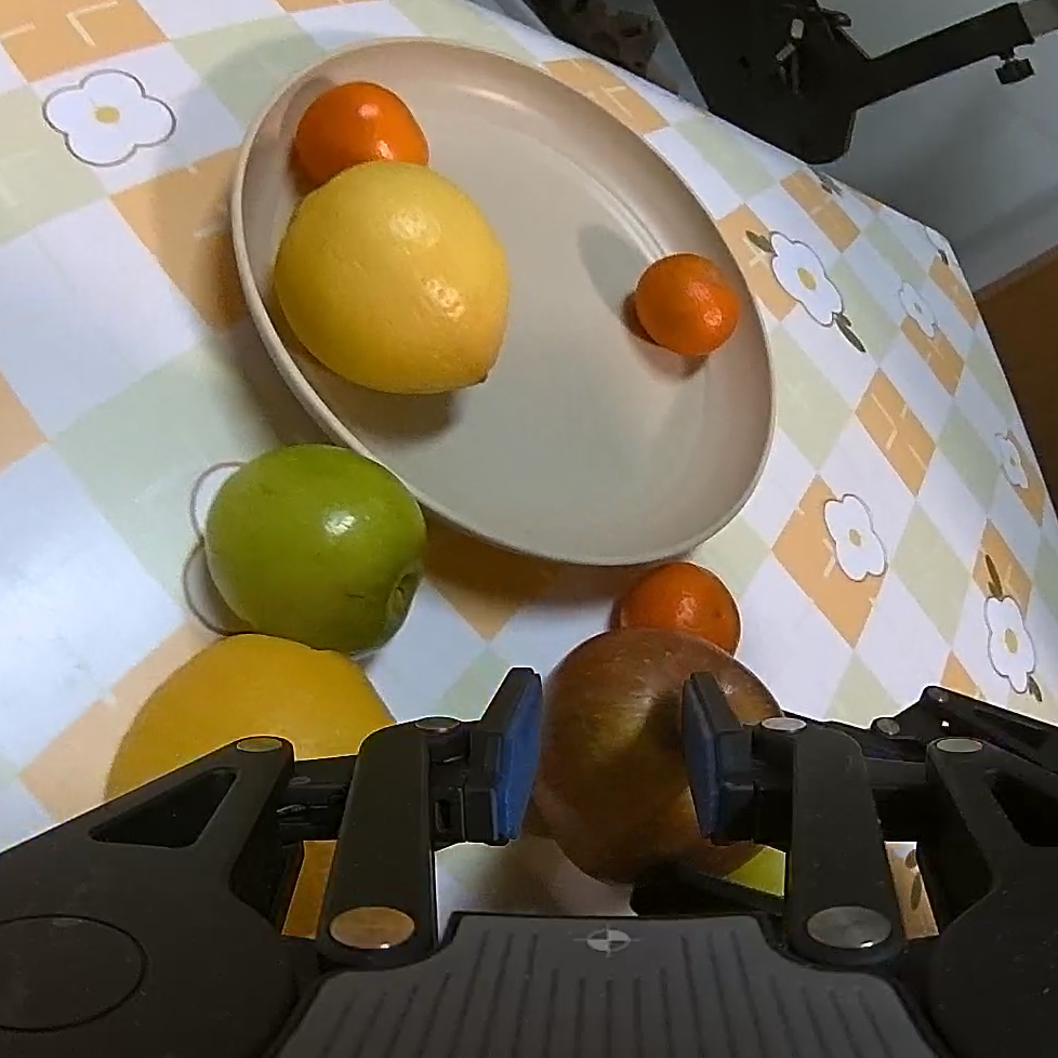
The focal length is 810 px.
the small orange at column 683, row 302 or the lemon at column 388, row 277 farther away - The small orange.
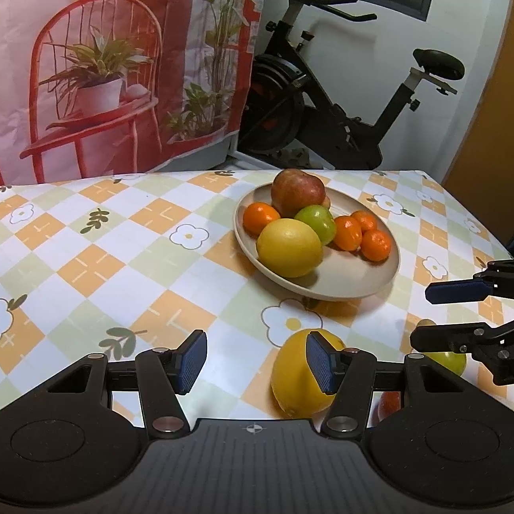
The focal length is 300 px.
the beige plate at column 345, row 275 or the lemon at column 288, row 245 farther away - The beige plate.
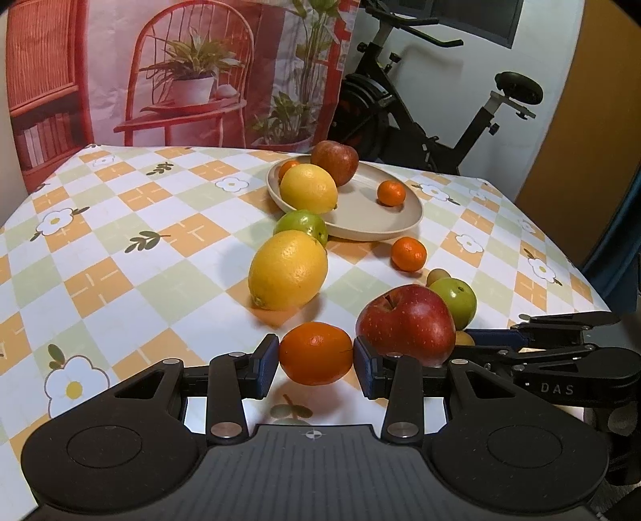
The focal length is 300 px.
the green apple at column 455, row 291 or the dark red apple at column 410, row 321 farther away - The green apple.
